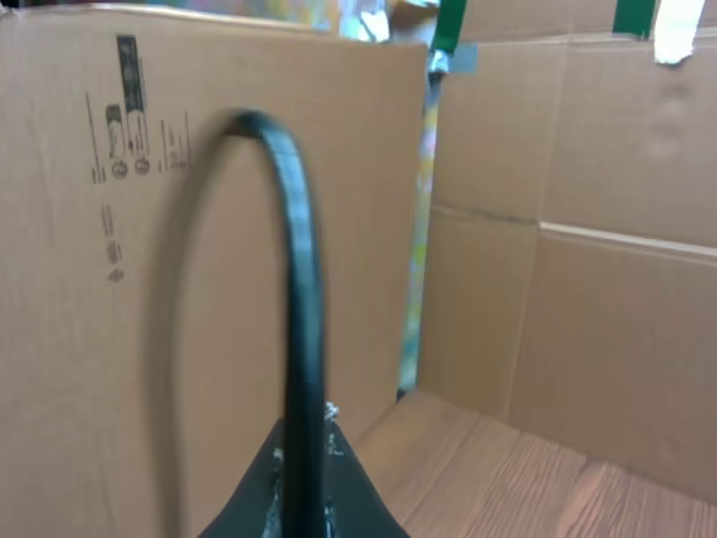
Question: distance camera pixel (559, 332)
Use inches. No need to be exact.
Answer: approximately 38 inches

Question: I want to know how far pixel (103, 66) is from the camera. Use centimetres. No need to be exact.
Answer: approximately 40 centimetres

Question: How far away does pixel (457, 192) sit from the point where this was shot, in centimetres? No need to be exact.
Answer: approximately 99 centimetres

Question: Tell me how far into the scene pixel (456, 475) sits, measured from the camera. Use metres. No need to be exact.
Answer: approximately 0.93 metres

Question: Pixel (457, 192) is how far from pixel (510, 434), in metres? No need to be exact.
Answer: approximately 0.52 metres

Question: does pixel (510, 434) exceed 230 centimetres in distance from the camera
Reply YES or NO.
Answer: NO

